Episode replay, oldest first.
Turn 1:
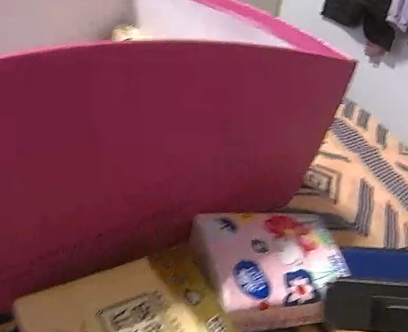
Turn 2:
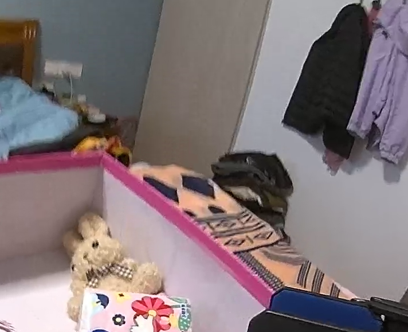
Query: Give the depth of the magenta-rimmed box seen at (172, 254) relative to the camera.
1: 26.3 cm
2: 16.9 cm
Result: 1
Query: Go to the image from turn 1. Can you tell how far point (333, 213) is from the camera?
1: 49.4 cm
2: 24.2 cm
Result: 2
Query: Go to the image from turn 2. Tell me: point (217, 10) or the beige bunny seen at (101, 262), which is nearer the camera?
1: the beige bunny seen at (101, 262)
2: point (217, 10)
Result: 1
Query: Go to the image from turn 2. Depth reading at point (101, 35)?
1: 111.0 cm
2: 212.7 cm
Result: 2
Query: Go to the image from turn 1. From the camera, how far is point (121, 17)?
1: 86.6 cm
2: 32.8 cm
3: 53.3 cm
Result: 2
